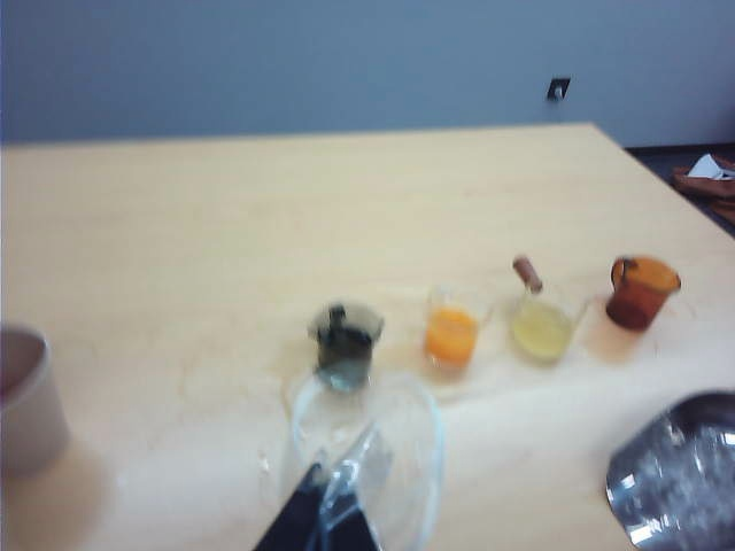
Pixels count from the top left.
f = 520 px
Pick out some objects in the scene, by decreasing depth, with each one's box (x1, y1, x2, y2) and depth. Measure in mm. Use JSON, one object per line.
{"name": "brown bag", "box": [672, 155, 735, 200], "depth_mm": 2566}
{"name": "amber glass cup", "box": [606, 257, 681, 331], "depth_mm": 539}
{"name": "cup of yellow liquid", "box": [511, 257, 585, 363], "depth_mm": 519}
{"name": "cup of orange liquid", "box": [424, 287, 490, 370], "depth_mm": 509}
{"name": "dark glass cup", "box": [309, 303, 384, 393], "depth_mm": 463}
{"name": "clear glass bowl", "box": [292, 372, 443, 551], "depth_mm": 395}
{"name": "white cup", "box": [0, 325, 70, 475], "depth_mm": 362}

